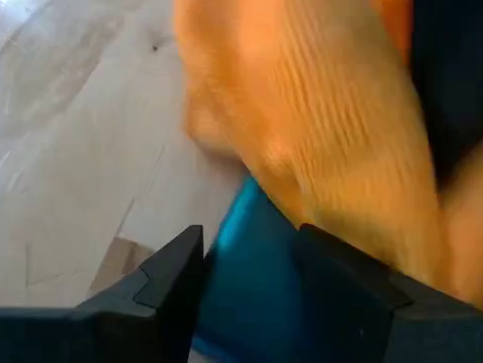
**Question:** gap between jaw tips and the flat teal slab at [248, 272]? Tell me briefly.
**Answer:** 1.6 centimeters away.

